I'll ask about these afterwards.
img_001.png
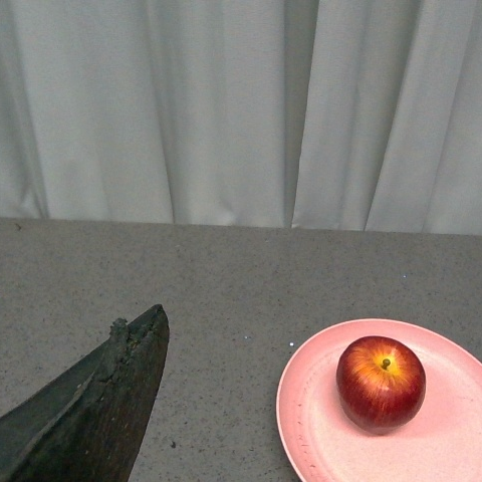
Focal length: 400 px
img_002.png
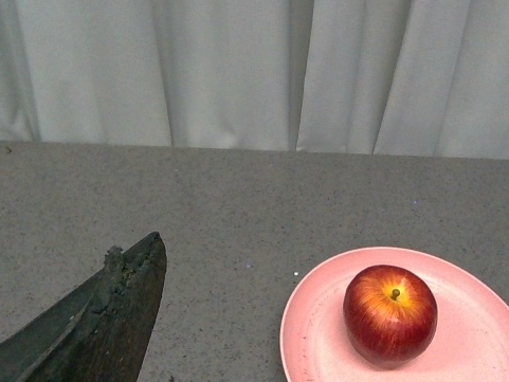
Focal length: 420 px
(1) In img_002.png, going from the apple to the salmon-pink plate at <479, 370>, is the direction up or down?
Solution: Down.
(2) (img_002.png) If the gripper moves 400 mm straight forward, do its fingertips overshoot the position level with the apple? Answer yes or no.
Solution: Yes.
